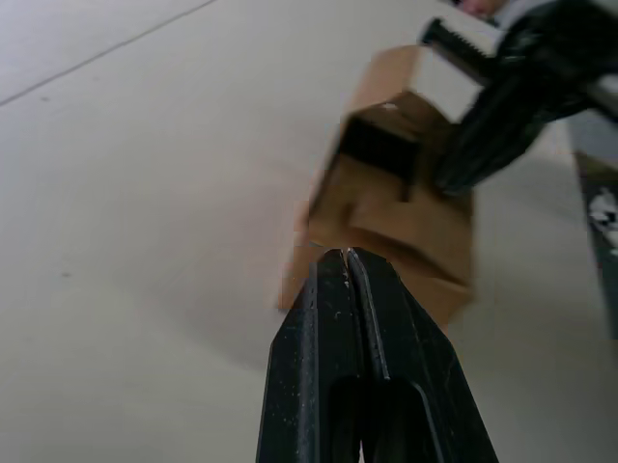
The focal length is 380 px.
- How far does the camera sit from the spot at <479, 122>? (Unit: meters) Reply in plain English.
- The distance from the camera to the spot at <479, 122> is 0.161 meters.
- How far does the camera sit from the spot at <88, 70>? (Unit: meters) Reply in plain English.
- The distance from the camera to the spot at <88, 70> is 0.252 meters.
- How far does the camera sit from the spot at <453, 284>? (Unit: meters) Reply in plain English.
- The distance from the camera to the spot at <453, 284> is 0.148 meters.
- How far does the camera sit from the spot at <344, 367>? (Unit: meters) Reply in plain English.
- The distance from the camera to the spot at <344, 367> is 0.057 meters.
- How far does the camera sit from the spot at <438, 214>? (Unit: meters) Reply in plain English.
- The distance from the camera to the spot at <438, 214> is 0.160 meters.
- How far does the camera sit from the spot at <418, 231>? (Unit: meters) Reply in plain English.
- The distance from the camera to the spot at <418, 231> is 0.146 meters.
